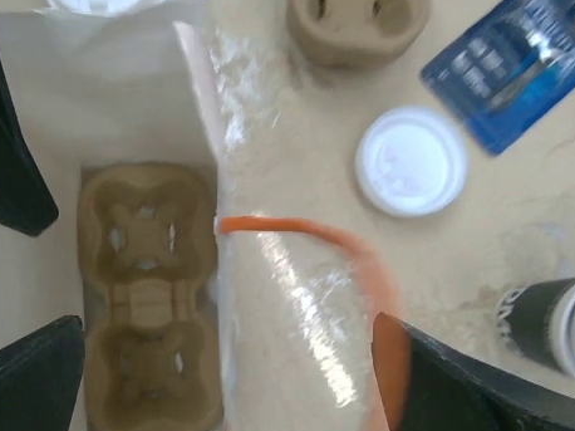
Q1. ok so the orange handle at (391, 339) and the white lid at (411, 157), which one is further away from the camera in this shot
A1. the white lid

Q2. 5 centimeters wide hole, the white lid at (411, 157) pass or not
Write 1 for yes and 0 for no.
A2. 0

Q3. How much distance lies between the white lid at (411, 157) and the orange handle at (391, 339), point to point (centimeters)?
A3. 32.8 centimeters

